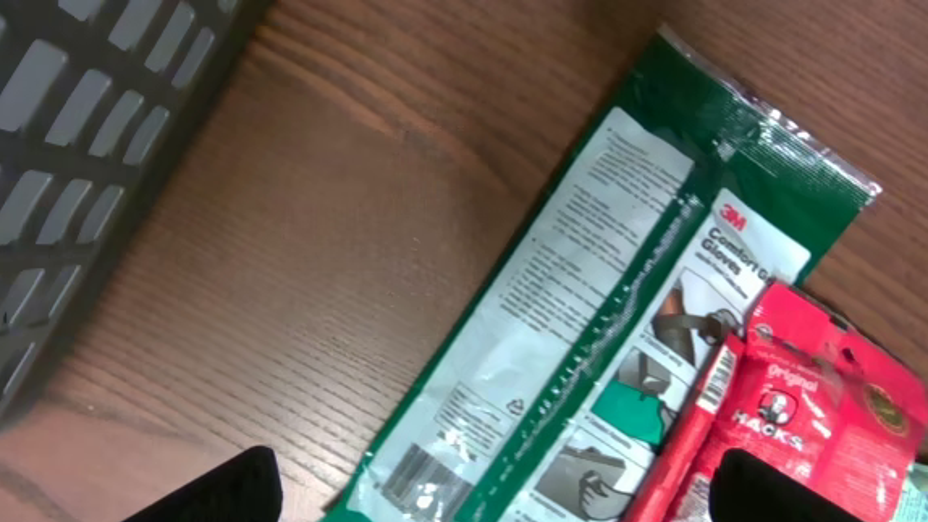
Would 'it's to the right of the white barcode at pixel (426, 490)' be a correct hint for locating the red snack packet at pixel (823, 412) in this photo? Yes.
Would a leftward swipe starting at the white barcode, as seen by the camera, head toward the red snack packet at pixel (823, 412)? No.
